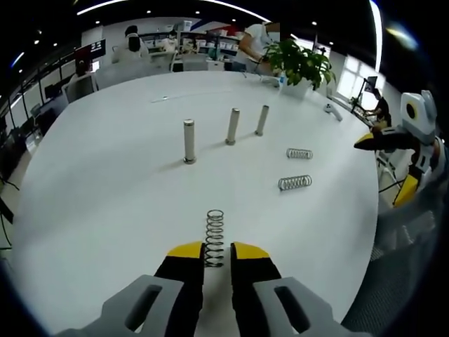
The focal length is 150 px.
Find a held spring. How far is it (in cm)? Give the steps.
Pixel: (215, 238)
Edges: (205, 238), (223, 238)
Apparent size = 223 − 205 = 18 px
Physical size ≈ 1.6 cm
Distance from the camera = focal length × physical size / apparent size = 150 × 1.6 / 18 = 13.3 cm
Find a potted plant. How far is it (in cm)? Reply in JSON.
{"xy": [302, 63], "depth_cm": 48.0}
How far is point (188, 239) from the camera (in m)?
0.126
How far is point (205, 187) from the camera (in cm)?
17.0
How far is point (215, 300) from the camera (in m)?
0.088
